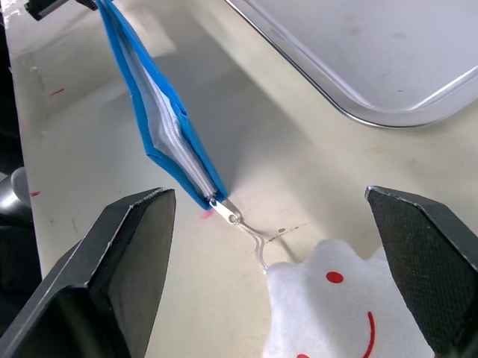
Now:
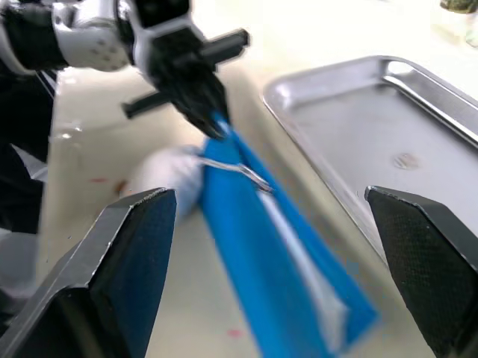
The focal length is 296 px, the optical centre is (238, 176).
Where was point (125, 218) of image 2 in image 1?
on the gripper
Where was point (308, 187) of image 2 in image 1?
[244, 42]
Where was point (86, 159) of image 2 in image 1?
[44, 80]
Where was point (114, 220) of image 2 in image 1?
on the gripper
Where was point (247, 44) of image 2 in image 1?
out of view
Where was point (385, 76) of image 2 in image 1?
out of view
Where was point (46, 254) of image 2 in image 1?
[29, 161]
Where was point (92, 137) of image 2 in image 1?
[45, 59]
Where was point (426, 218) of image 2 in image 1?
on the gripper
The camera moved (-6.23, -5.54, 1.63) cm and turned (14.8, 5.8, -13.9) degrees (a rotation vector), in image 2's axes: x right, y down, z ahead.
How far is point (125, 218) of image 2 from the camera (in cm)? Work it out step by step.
Match in image 1: it moves with the camera, so can't triangulate
Depth by eye ≈ 6.8 cm
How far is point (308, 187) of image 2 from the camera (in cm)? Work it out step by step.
Match in image 1: (244, 42)
Lens distortion: small
Corrected for the turn = (244, 42) rotated by (-14.8, -5.8, 13.9) degrees = (236, 127)
Shift in x = 236 - 308 = -72 px
Pixels from centre = 236 - 238 = -2 px
Depth = (focal length × move right - pixels from centre × move ahead) / shift = (296 × (-6.23) - (-2) × 1.63) / (-72) = (-1844.08 - (-3.26)) / (-72) = -1840.82 / (-72) = 25.6 cm
